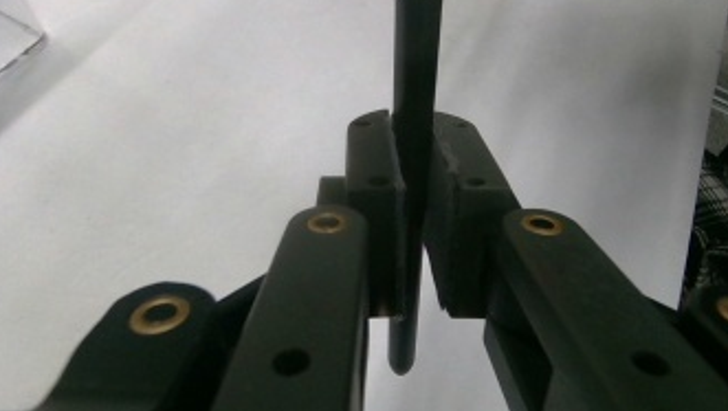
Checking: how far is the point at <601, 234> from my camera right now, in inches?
8.1 in.
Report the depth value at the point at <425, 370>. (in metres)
0.171 m.
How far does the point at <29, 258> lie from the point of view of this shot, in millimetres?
175 mm.
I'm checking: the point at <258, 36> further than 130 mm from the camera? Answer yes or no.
Yes.
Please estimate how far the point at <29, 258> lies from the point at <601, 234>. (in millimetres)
227 mm.
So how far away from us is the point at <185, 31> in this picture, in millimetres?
234 mm.
